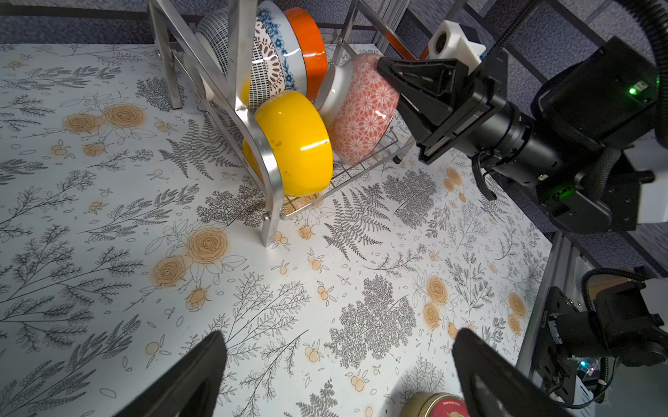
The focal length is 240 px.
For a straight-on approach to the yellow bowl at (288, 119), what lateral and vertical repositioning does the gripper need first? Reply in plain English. Before approaching the yellow bowl at (288, 119), the arm must first move 4.6 centimeters to the left and 5.7 centimeters up.
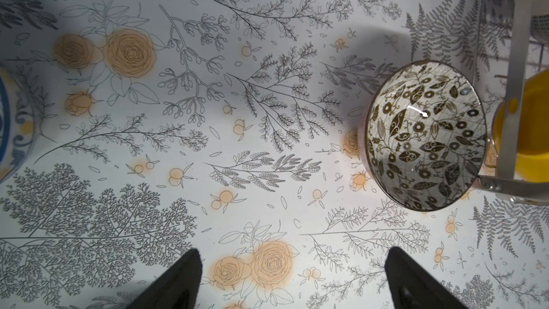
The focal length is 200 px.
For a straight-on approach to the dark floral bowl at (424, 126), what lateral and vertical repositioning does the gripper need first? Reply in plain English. Before approaching the dark floral bowl at (424, 126), the arm must first move 14.2 centimeters to the right and 0.4 centimeters up.
